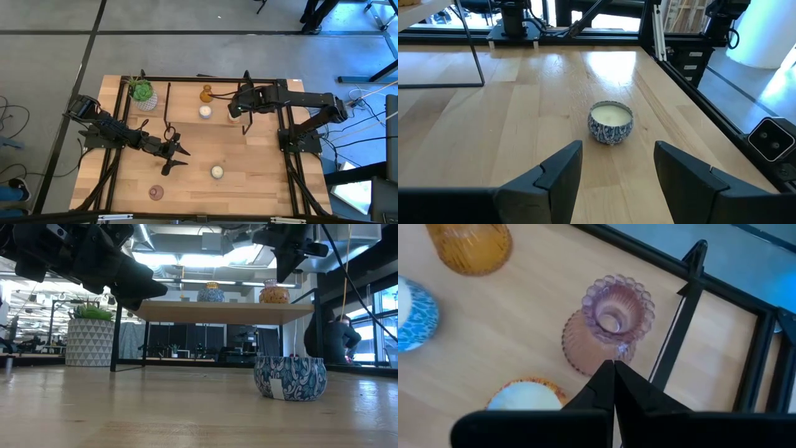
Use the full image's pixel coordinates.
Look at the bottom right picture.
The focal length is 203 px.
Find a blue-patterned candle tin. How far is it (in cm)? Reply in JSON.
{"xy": [414, 305], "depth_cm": 14.9}
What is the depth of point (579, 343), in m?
0.175
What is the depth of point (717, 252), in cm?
143.4
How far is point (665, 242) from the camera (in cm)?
140.2
